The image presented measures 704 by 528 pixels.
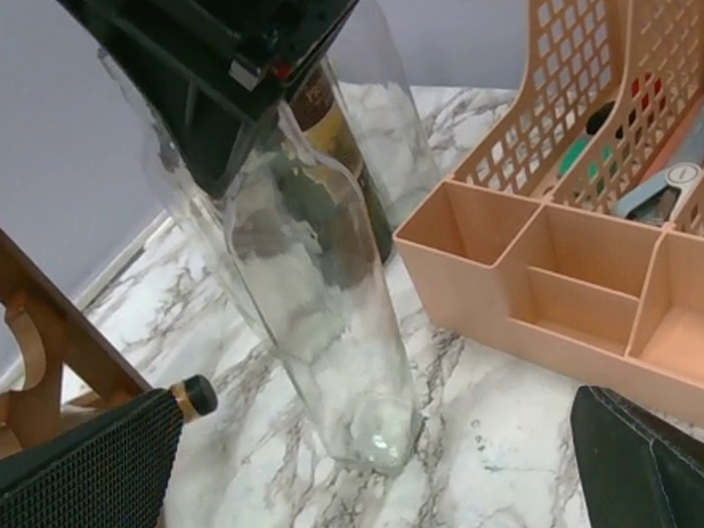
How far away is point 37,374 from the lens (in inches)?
16.66

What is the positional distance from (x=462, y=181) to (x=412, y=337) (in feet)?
0.396

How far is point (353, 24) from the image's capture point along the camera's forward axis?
0.496m

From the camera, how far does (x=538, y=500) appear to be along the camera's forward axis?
1.270 ft

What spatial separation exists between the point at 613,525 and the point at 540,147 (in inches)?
18.47

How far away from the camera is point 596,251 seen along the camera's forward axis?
16.79 inches

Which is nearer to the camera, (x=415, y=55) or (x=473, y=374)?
(x=473, y=374)

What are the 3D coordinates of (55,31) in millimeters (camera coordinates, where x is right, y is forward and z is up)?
(-272, 676, 214)

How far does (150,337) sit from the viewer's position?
631 millimetres

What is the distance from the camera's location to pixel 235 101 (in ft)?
0.761

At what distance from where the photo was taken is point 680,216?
0.400 m

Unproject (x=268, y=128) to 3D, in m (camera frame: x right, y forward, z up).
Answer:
(-0.032, 0.278, 0.052)

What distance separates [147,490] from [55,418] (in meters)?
0.310

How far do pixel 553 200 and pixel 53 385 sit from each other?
329 millimetres

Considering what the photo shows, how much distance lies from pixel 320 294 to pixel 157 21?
0.143m

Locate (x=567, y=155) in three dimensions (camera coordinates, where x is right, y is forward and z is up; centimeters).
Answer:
(18.3, 57.8, 9.1)

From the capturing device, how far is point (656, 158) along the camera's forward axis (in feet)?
1.756

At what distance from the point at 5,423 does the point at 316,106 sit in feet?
0.906

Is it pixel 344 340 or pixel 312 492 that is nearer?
pixel 344 340

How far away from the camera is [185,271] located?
0.684 m

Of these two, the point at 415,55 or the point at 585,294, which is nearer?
the point at 585,294

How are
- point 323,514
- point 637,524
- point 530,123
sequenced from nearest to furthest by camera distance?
point 637,524
point 323,514
point 530,123

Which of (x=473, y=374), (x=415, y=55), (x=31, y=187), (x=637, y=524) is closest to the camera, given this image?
(x=637, y=524)
